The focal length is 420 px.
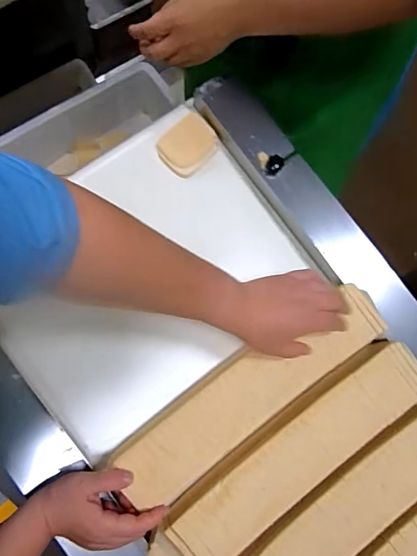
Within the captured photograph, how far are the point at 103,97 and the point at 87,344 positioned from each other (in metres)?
0.613

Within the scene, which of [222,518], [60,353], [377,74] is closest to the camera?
[222,518]

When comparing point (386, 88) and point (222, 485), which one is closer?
point (222, 485)

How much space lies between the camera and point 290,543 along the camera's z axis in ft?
1.510

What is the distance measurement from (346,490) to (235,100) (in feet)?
1.732

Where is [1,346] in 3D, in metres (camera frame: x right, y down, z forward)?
(-0.255, 0.086, 0.485)

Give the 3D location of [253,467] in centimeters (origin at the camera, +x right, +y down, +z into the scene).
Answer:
(4.7, 22.2, 47.5)

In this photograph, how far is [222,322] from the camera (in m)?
0.419

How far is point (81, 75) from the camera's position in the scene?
1.274m

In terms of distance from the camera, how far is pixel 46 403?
0.494 m

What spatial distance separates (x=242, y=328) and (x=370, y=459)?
0.784ft

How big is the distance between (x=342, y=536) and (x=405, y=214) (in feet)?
5.840

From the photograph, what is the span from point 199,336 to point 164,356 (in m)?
0.053

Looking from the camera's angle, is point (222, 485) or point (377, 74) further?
point (377, 74)

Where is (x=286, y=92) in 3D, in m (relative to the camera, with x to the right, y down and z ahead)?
(0.106, -0.265, 0.656)

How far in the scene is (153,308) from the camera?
0.396 m

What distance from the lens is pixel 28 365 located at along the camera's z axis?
49.6 cm

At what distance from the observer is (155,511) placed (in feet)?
1.414

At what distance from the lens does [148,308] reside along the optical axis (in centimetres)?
39.6

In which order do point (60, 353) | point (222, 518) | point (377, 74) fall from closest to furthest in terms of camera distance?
point (222, 518), point (60, 353), point (377, 74)

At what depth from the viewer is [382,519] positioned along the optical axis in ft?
1.577

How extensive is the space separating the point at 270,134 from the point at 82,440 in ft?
1.587

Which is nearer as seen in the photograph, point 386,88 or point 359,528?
point 359,528
